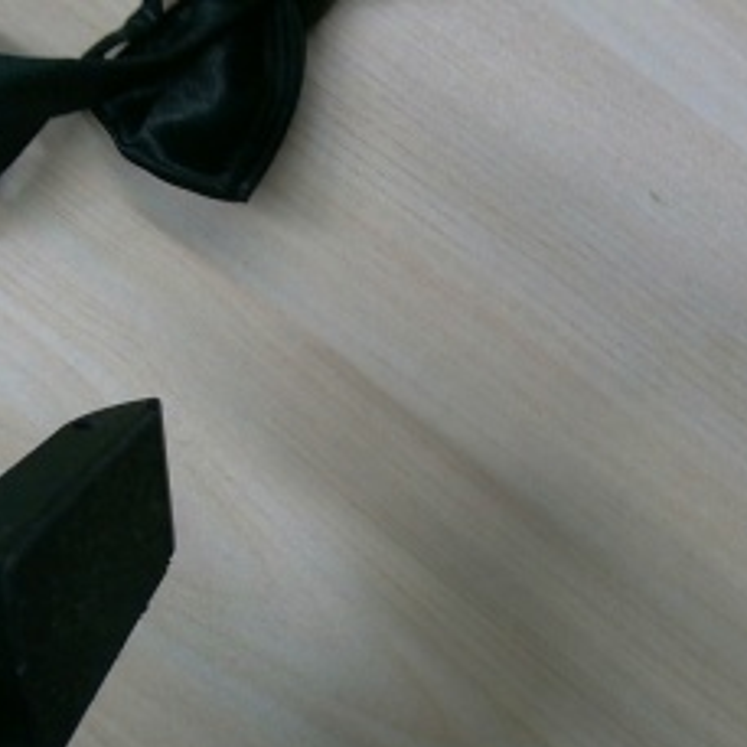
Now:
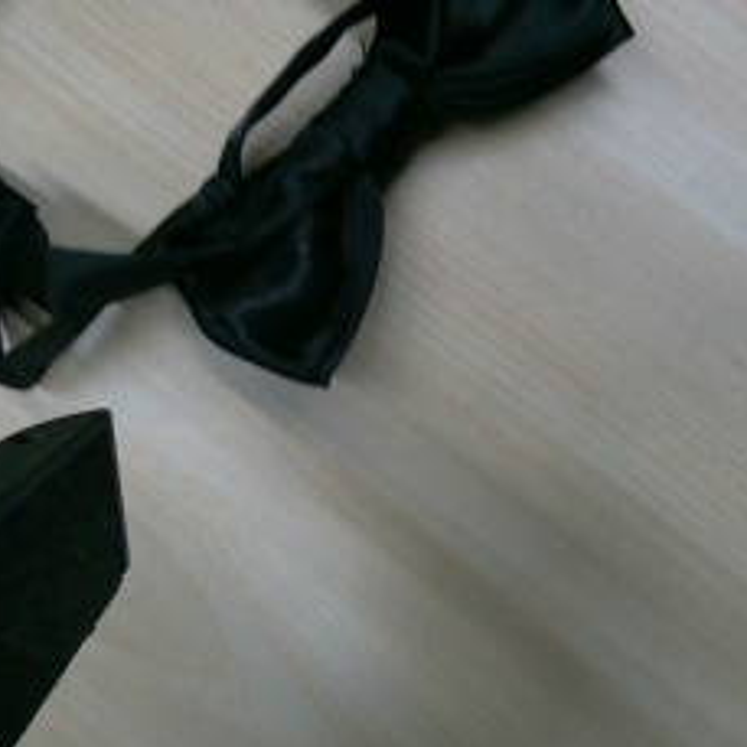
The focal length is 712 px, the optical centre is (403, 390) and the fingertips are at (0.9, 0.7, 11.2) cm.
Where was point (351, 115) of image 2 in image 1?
out of view
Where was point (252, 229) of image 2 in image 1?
[171, 44]
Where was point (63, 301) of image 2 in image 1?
out of view
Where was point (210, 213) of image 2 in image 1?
[129, 38]
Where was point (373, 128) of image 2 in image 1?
out of view
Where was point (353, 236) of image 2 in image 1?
[273, 58]
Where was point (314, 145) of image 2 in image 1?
out of view
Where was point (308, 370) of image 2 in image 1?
[225, 185]
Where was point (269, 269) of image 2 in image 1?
[187, 86]
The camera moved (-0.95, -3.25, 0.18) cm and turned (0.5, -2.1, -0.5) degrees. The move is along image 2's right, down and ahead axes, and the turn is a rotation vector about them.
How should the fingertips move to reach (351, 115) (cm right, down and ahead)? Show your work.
In image 1: out of view, so can't triangulate
Depth ≈ 13.4 cm
Right of the camera = (x − centre x) × depth ÷ focal length = (351 − 403) × 13.4 ÷ 712 = -1.0 cm
Down from the camera = (y − centre y) × depth ÷ focal length = (115 − 390) × 13.4 ÷ 712 = -5.2 cm
From the fingertips = (right, down, depth) − fingertips = (-1.0, -5.2, 13.4) − (0.9, 0.7, 11.2) = (-1.9, -5.9, 2.2) cm
Would the fingertips close on that exact spot? no
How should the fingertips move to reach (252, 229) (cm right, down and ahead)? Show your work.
In image 1: (171, 44)
Lens distortion: small
Without the rotation = (171, 44) rotated by (-0.5, 2.1, 0.5) degrees = (203, 54)
Shift in y = 54 − 229 = -175 px
Pixels from centre = 54 − 390 = -336 px
Depth = (focal length × move down − pixels from centre × move ahead) ÷ shift = (712 × (-3.25) − (-336) × 0.18) ÷ (-175) = (-2314 − (-60.48)) ÷ (-175) = -2253.52 ÷ (-175) = 12.9 cm
Right of the camera = (x − centre x) × depth ÷ focal length = (252 − 403) × 12.9 ÷ 712 = -2.7 cm
Down from the camera = (y − centre y) × depth ÷ focal length = (229 − 390) × 12.9 ÷ 712 = -2.9 cm
From the fingertips = (right, down, depth) − fingertips = (-2.7, -2.9, 12.9) − (0.9, 0.7, 11.2) = (-3.6, -3.6, 1.7) cm
Would the fingertips close on that exact spot? no
